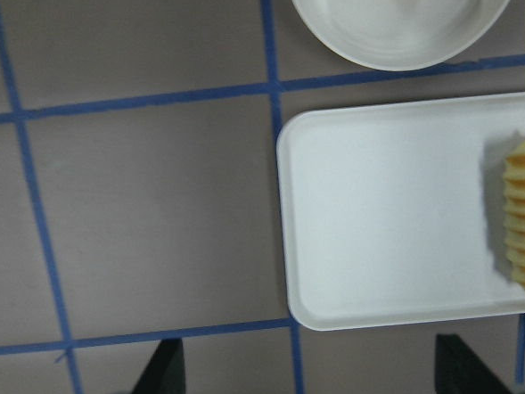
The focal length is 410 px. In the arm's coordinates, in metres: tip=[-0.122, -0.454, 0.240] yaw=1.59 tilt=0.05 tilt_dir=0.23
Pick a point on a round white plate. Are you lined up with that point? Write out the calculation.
Round white plate: pixel (390, 27)
Spot straight below the gripper: (286, 215)
Gap right in the image ≈ 0.095 m
Gap up in the image ≈ 0.170 m
Image right, in the arm's axes = (cos(yaw), sin(yaw)) = (cos(1.59), sin(1.59)) = (-0.019, 1.000)
Image up, in the arm's axes = (-sin(yaw), cos(yaw)) = (-1.000, -0.019)
Move = gap right · image right + gap up · image up = 0.095 · (-0.019, 1.000) + 0.170 · (-1.000, -0.019) = (-0.172, 0.092) m
New position = tip + move = (-0.122, -0.454) + (-0.172, 0.092) = (-0.294, -0.362) m
Length of the move = √((-0.172)² + 0.092²) = 0.195 m
Lined up (within 0.02 m)? 0.195 ≥ 0.02, so no
